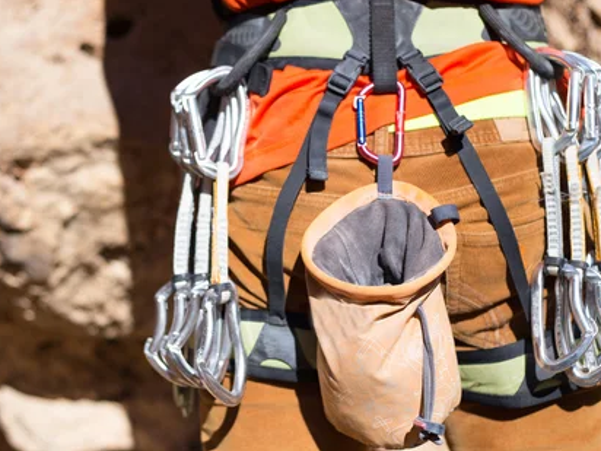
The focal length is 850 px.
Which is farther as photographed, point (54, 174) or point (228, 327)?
point (54, 174)

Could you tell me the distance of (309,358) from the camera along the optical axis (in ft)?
3.64

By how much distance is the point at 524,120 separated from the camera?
1.08 meters

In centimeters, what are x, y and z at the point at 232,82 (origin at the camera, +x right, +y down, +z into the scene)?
(-9, -18, 108)

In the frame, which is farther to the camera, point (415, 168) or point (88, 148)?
point (88, 148)

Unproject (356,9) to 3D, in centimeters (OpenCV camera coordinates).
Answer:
(7, -27, 107)

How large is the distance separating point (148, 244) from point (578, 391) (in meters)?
0.84

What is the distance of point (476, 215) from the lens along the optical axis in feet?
3.47

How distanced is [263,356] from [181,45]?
673mm

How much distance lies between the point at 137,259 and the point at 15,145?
329 millimetres

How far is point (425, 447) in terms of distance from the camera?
185 cm

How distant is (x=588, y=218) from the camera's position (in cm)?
114

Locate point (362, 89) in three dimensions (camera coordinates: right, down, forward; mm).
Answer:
(75, -166, 1044)

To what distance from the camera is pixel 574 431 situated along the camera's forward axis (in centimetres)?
114

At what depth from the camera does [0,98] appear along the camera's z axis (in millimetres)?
1451

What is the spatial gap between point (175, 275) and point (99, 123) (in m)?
0.47

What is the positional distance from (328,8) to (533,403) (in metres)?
0.57

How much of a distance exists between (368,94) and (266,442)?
473 mm

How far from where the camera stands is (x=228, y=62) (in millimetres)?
1132

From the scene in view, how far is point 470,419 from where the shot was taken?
1.15 metres

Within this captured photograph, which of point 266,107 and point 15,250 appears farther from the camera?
point 15,250
